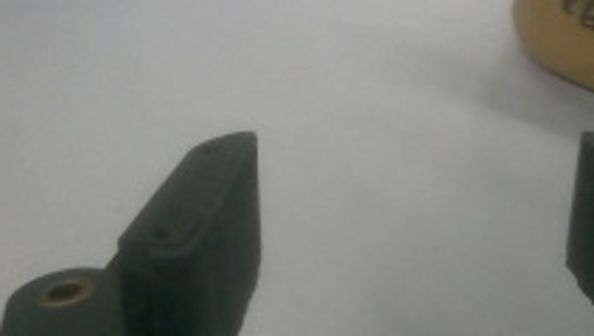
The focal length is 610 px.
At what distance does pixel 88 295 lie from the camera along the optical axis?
2.72 inches

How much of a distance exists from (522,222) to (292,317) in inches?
2.64

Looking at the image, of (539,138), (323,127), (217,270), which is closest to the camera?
(217,270)

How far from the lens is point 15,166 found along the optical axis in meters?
0.216

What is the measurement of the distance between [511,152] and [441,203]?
28 millimetres

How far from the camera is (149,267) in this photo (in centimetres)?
7.0

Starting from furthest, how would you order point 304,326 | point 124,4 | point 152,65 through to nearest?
point 124,4, point 152,65, point 304,326

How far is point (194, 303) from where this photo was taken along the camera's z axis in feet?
0.235

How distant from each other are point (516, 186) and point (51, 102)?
6.66 inches

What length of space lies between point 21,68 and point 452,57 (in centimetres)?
16.9

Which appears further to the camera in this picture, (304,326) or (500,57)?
(500,57)

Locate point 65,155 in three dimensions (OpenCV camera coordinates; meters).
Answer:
(-0.077, -0.005, 0.215)

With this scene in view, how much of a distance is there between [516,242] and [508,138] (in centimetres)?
3.7

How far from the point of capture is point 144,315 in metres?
0.072

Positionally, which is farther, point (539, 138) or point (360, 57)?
point (360, 57)

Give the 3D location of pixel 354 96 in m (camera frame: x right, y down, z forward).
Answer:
(0.020, -0.024, 0.207)

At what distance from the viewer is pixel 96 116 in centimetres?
22.5

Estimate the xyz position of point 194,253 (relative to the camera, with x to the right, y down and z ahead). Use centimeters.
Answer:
(-1.1, 1.0, 7.1)

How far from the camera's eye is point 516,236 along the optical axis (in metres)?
0.161

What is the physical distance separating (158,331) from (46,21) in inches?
9.24

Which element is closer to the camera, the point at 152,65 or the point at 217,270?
the point at 217,270

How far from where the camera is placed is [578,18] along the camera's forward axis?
0.166 meters

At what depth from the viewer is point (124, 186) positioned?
0.659 feet
